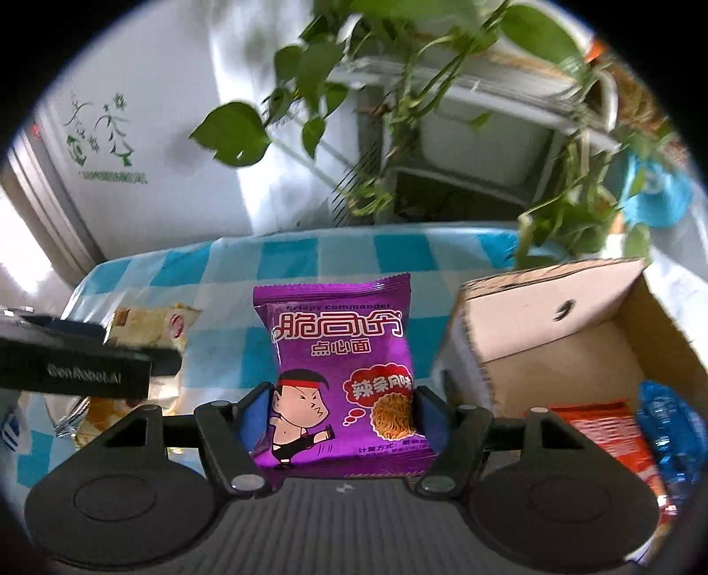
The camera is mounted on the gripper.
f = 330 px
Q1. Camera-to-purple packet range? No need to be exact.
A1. approx. 0.13 m

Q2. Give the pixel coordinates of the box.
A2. (x=553, y=336)

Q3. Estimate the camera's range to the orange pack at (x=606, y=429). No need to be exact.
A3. approx. 0.13 m

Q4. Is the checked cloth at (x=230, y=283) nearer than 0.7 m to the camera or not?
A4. yes

